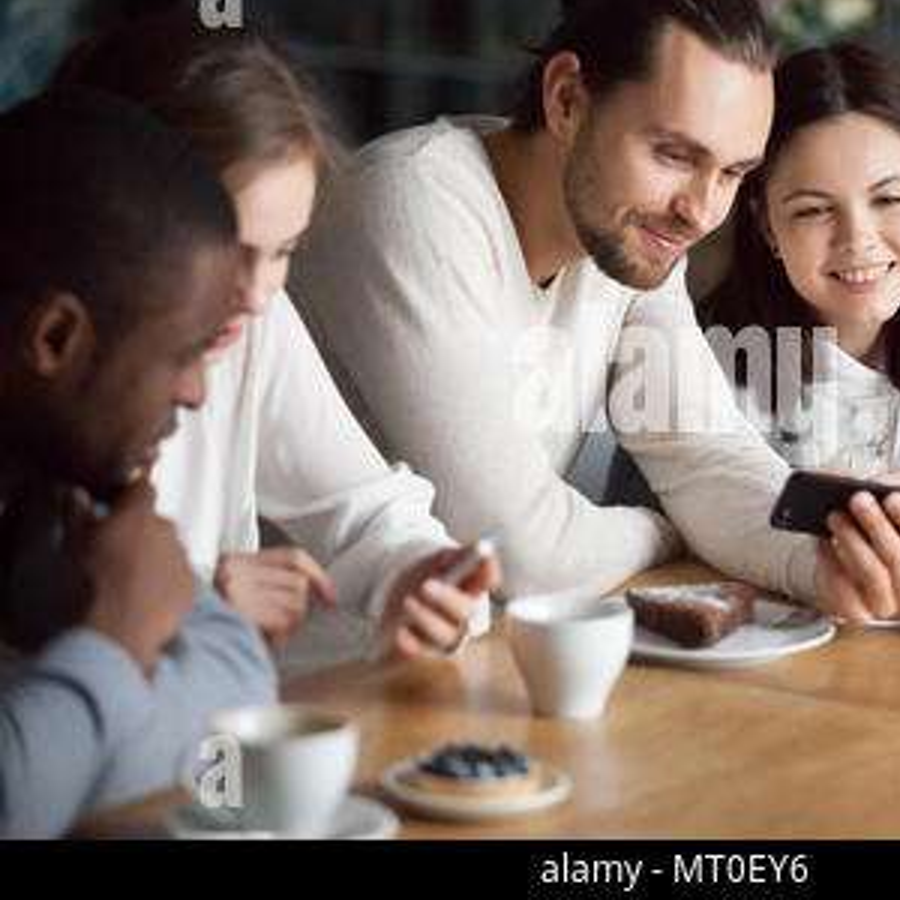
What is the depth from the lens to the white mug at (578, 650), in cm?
292.6
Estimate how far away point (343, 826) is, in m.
2.700
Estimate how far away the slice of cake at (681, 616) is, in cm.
312.6
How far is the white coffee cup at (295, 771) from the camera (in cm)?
267.0
